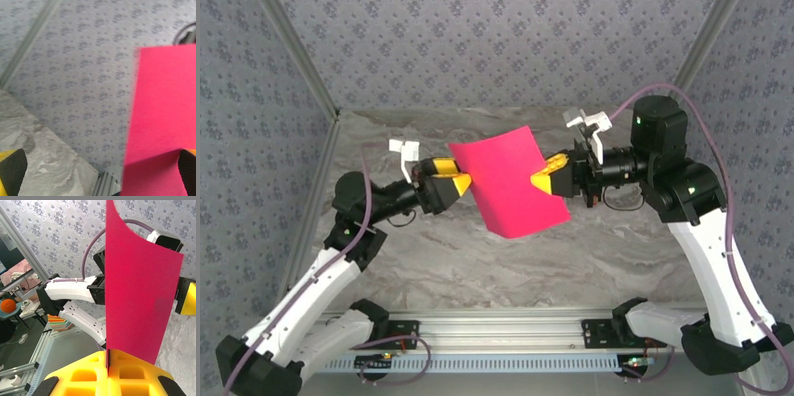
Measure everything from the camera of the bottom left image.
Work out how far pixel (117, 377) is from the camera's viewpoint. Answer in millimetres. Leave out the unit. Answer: 63
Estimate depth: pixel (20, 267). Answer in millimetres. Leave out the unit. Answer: 1073
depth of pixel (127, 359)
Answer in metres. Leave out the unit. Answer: 0.077
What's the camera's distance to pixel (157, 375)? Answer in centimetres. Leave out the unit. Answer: 6.2
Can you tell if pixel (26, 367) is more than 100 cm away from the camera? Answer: No.
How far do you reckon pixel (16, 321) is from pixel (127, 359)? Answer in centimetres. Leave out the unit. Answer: 390.2
